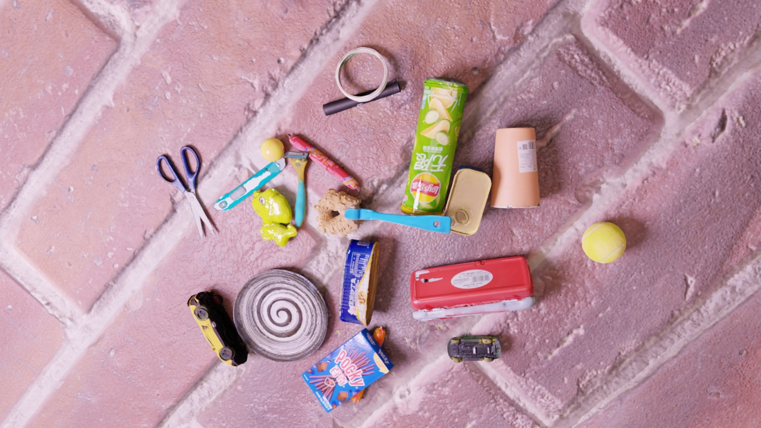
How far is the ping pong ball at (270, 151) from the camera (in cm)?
92.3
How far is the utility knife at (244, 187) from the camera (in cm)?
95.7
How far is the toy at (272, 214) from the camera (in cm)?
95.0
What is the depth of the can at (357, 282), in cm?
93.1
